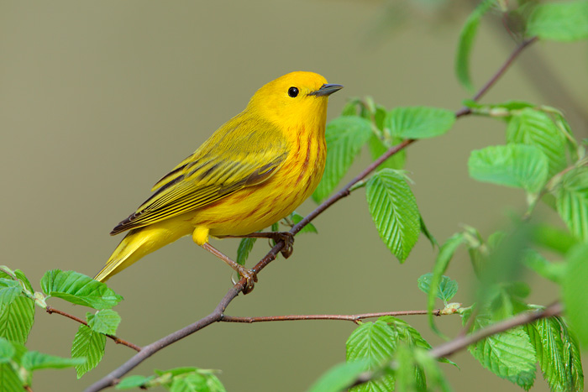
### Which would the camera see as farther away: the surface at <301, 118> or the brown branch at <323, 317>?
the surface at <301, 118>

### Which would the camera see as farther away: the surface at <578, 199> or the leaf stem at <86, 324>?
the leaf stem at <86, 324>

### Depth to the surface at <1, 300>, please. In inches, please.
approximately 11.0 inches

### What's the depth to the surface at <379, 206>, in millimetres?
approximately 330 millimetres

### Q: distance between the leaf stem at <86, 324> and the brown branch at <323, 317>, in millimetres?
approximately 79 millimetres

